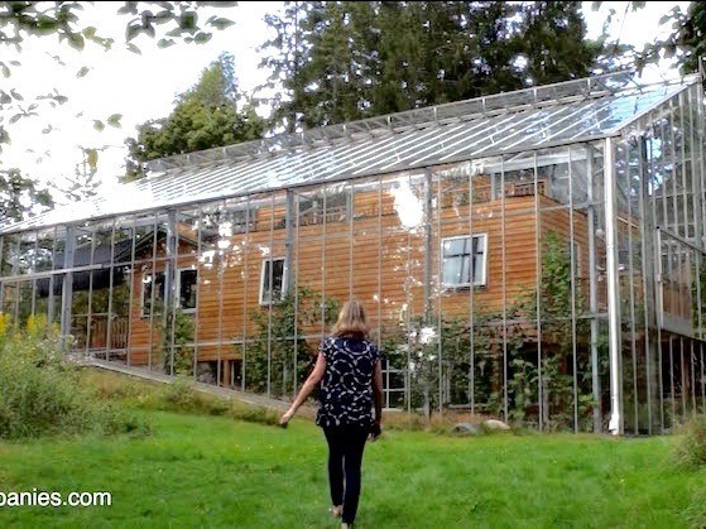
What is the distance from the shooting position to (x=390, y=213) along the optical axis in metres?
17.8

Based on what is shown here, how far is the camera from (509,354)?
1571 cm

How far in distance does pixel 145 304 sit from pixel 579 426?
9652 mm

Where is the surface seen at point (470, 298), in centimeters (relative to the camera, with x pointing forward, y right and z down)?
(1632, 192, 56)

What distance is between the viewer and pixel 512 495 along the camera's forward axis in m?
7.65

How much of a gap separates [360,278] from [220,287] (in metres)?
3.25

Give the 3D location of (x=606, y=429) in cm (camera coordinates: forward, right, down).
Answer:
(1467, 375, 244)

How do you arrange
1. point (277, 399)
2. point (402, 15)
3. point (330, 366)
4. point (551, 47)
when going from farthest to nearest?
point (277, 399) → point (551, 47) → point (330, 366) → point (402, 15)

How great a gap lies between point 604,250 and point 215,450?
7733 millimetres

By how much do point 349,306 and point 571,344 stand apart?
9.17 meters

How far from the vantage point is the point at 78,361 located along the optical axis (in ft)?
51.6

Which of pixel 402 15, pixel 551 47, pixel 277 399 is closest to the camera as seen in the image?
pixel 402 15

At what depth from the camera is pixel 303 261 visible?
18.5 meters

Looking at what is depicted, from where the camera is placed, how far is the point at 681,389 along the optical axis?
17.0 meters

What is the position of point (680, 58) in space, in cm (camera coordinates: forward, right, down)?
(633, 208, -131)

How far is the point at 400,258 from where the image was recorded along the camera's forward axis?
56.7 feet

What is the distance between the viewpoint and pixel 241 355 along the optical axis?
18641 mm

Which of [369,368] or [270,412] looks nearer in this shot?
[369,368]

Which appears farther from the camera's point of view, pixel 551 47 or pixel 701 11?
pixel 551 47

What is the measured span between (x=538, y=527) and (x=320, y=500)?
1800mm

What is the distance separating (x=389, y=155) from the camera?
19.6m

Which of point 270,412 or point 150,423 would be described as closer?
point 150,423

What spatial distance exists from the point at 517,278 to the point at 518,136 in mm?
2986
